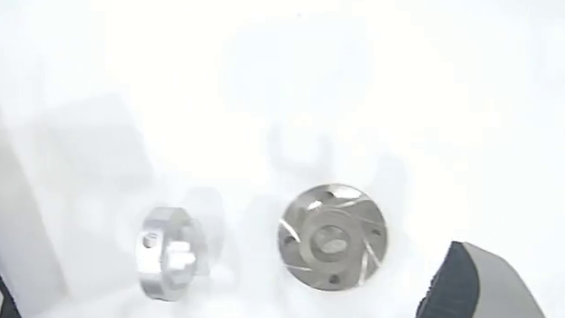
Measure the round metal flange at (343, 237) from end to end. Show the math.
Real size: about 5.8 cm
Opposite edges: (277, 237), (387, 237)
Apparent size = 387 - 277 = 110 px
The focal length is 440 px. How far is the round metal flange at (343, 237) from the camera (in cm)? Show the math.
Distance from the camera = focal length * real size / apparent size = 440 * 5.8 / 110 = 23.2 cm
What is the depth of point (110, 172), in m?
0.262
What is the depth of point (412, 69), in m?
0.212
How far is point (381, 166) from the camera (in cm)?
22.4
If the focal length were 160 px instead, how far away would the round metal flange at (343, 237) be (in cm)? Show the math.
Distance from the camera = focal length * real size / apparent size = 160 * 5.8 / 110 = 8.4 cm
